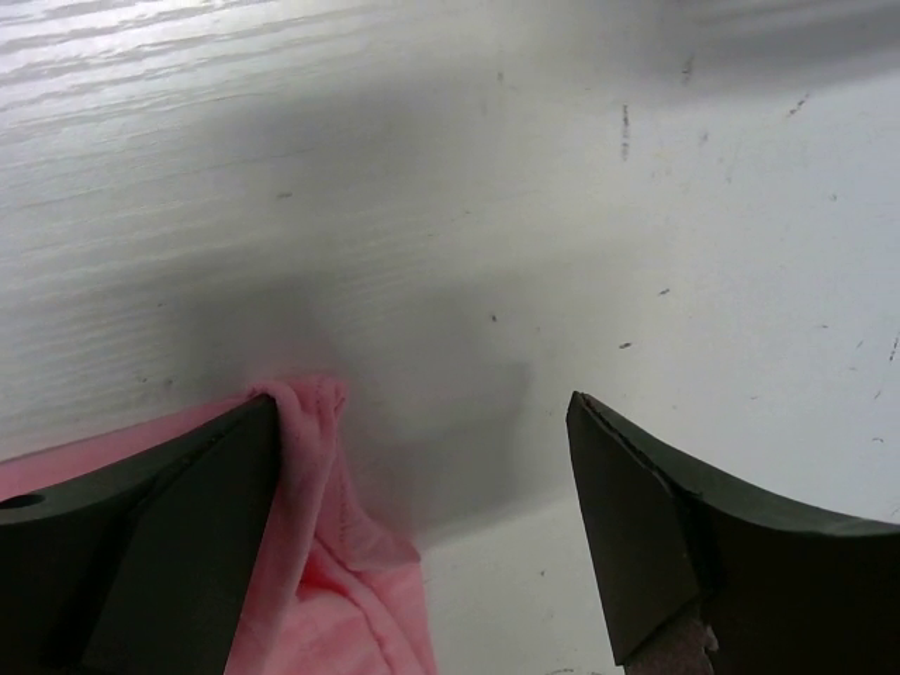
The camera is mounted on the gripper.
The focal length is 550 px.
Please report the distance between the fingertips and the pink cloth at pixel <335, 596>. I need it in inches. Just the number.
3.1
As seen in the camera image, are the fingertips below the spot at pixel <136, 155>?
yes
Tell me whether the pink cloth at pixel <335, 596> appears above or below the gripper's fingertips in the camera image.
below
